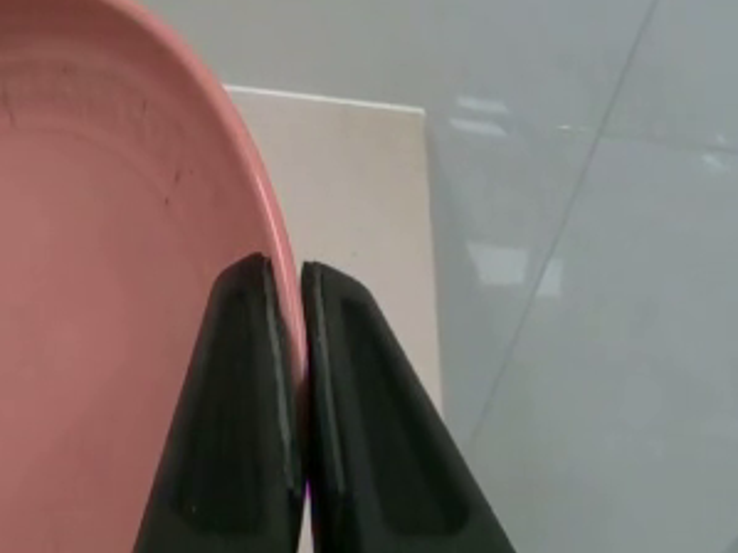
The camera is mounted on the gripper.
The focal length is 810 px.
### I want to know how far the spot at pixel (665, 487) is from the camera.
Looks like 116.4 cm.

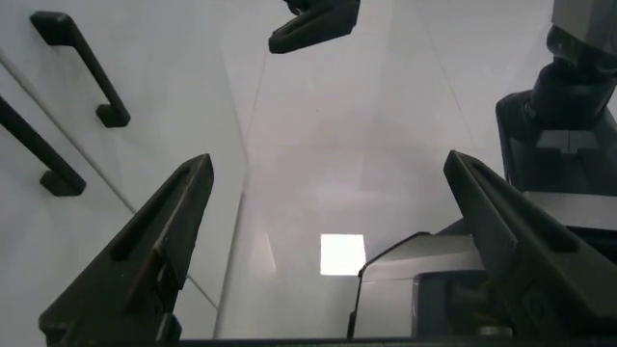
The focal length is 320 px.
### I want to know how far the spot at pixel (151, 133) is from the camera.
Looks like 38.7 cm.

